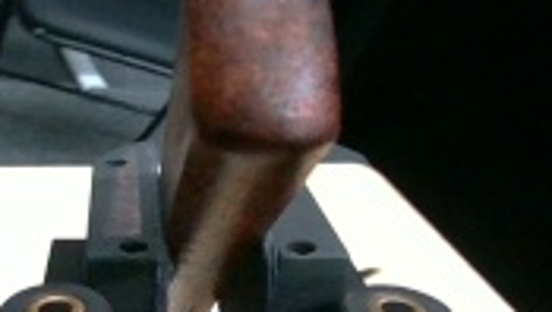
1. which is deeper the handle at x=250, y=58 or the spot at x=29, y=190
The spot at x=29, y=190.
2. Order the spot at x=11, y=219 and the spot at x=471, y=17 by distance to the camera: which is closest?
The spot at x=11, y=219.
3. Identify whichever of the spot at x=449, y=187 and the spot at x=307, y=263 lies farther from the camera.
The spot at x=449, y=187.
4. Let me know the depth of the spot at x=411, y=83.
1.554 m.
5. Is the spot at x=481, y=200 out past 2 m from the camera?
No.
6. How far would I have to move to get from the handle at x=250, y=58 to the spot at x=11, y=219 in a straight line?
0.418 m.
